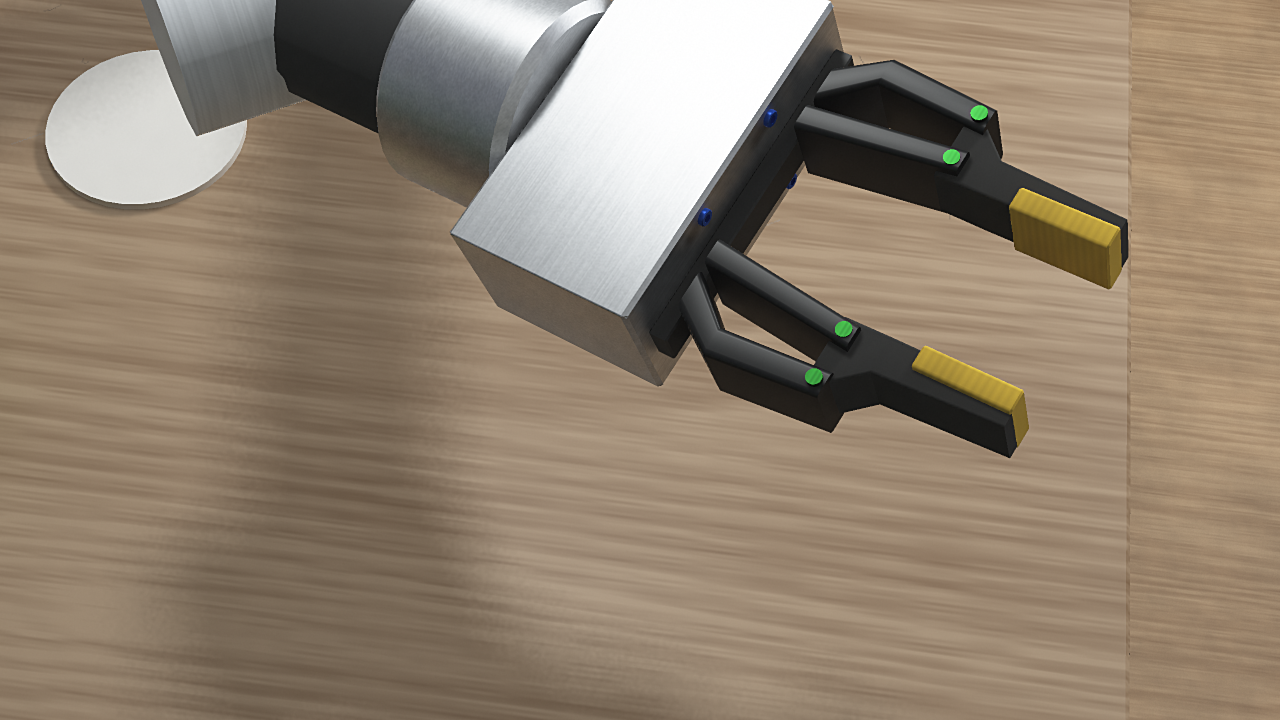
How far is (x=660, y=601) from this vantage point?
768 millimetres

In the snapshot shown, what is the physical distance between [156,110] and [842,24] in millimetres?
324

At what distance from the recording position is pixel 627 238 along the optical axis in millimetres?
517

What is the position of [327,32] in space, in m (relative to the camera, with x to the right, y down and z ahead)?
(-0.091, -0.096, 0.572)

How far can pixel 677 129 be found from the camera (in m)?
0.53

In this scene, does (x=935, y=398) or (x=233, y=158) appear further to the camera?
(x=233, y=158)

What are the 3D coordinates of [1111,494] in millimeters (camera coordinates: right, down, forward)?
(192, 55, 797)

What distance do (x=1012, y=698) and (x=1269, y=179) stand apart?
47.24 inches

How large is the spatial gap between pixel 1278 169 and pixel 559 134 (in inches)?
56.59

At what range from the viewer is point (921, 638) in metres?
0.76

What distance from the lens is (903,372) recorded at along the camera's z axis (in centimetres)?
49.5

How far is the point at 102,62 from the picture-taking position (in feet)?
2.98

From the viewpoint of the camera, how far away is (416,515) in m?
0.79

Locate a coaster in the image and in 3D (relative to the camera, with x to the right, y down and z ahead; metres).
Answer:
(134, 137), at (-0.229, -0.101, 0.886)

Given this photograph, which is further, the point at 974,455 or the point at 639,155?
the point at 974,455

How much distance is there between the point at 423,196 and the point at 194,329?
0.387 ft

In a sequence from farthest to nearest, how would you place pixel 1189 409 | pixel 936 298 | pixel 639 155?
pixel 1189 409
pixel 936 298
pixel 639 155

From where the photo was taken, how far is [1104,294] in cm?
85.0
